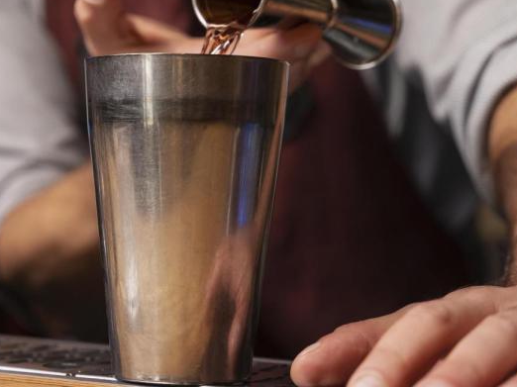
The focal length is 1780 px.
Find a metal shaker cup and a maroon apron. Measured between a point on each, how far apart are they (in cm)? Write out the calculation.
Metal shaker cup: at (182, 207), depth ≈ 79.8 cm
Maroon apron: at (321, 156), depth ≈ 134.1 cm
Gap across the image ≈ 10.9 cm
Depth gap = 134.1 − 79.8 = 54.3 cm
Straight-line distance = √(gap across the image² + depth gap²) = √(10.9² + 54.3²) = 55.4 cm
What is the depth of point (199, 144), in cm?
79.5
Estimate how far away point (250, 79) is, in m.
0.80
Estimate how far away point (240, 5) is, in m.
0.92
